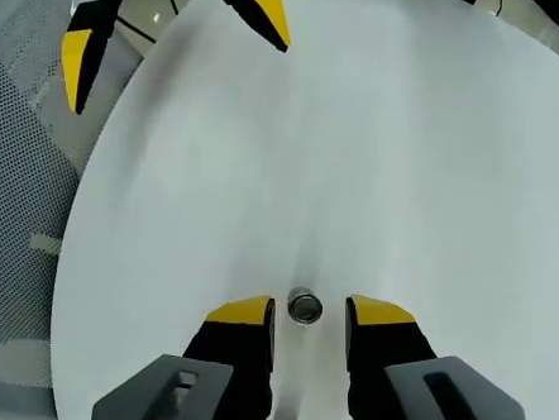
Pixel [445, 216]: less than 84 millimeters from camera?
A) Yes
B) No
B
Pixel [525, 218]: less than 300 millimeters from camera?
A) Yes
B) No
A
Pixel [318, 375]: less than 62 millimeters from camera?
A) No
B) Yes
A
Pixel [186, 135]: less than 100 millimeters from camera?
A) No
B) Yes
A
Pixel [415, 272]: less than 310 millimeters from camera?
A) No
B) Yes
B
Pixel [358, 141]: less than 83 millimeters from camera?
A) No
B) Yes
A
Find the distance between pixel [124, 284] and the camera.
A) 116 millimeters
B) 172 millimeters
B
